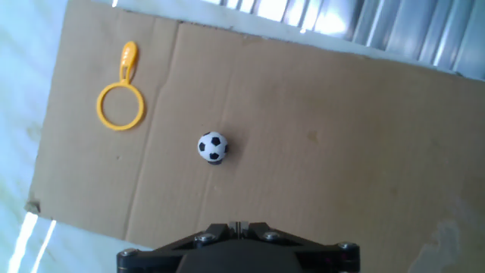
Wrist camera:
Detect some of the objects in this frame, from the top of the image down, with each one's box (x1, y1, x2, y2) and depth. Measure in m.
yellow plastic ring: [96, 82, 145, 130]; 0.436 m
small soccer ball: [198, 132, 227, 165]; 0.382 m

